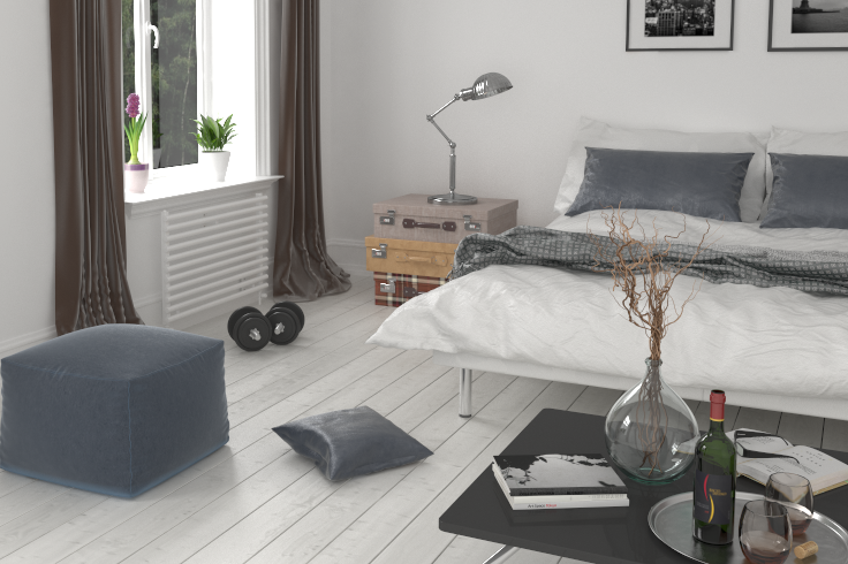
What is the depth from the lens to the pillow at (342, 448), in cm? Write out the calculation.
Edges: (273, 428), (431, 453)
Actual size across the view: about 52.2 cm
Size in the image = sqrt((431 - 273)^2 + (453 - 428)^2) = 160 px
Focal length: about 1020 px
Distance from the camera = focal length * actual size / size in the image = 1020 * 52.2 / 160 = 332.8 cm
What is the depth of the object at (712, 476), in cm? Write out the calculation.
Edges: (714, 389), (714, 545)
Actual size across the view: about 31.3 cm
Size in the image = 545 - 389 = 156 px
Distance from the camera = focal length * actual size / size in the image = 1020 * 31.3 / 156 = 204.7 cm
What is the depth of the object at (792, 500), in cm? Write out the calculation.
Edges: (794, 473), (794, 536)
Actual size across the view: about 12.9 cm
Size in the image = 536 - 473 = 63 px
Distance from the camera = focal length * actual size / size in the image = 1020 * 12.9 / 63 = 208.9 cm
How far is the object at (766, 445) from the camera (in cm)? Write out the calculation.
Edges: (734, 445), (793, 445)
Actual size across the view: about 14.0 cm
Size in the image = 793 - 734 = 59 px
Distance from the camera = focal length * actual size / size in the image = 1020 * 14.0 / 59 = 242.0 cm
